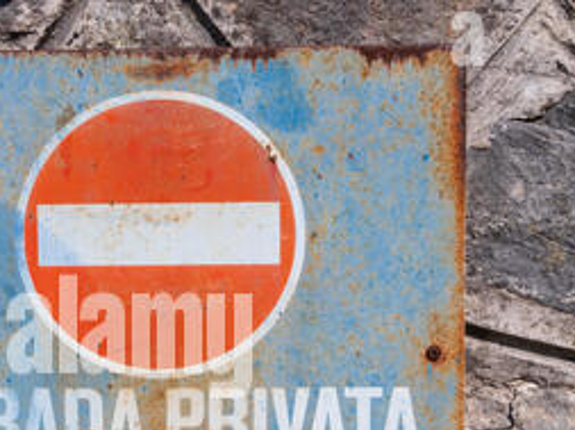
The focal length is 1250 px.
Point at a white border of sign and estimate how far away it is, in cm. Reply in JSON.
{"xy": [292, 274], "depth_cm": 68.2}
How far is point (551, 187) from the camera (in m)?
0.689
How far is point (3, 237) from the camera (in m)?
0.687
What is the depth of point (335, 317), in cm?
68.3
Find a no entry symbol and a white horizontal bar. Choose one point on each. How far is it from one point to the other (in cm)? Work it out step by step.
No entry symbol: pixel (162, 235), depth ≈ 68.3 cm
White horizontal bar: pixel (160, 235), depth ≈ 68.3 cm
Difference across the image ≈ 0.1 cm
Depth difference = 68.3 − 68.3 = 0.0 cm
Straight-line distance = √(difference across the image² + depth difference²) = √(0.1² + 0.0²) = 0.1 cm
